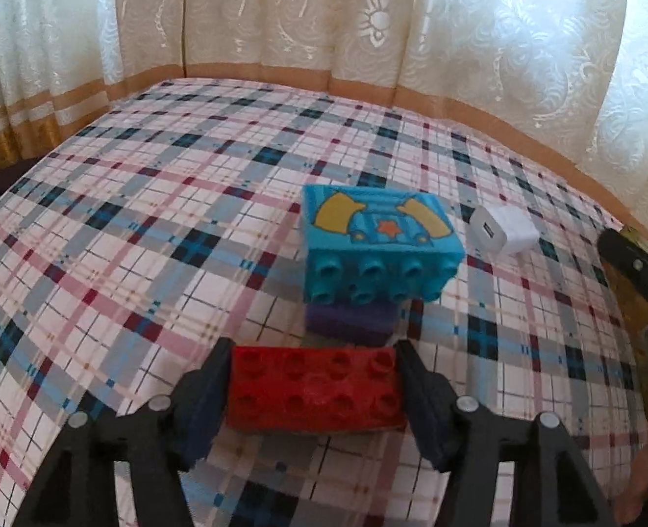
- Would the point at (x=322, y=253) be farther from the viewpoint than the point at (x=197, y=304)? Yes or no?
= no
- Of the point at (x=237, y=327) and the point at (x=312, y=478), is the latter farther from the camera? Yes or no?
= no
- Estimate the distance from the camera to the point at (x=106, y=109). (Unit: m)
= 0.382
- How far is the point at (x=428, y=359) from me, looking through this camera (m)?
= 0.133
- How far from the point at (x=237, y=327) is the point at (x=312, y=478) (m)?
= 0.074
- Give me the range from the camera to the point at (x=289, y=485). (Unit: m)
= 0.090
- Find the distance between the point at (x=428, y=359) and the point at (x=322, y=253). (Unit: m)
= 0.078
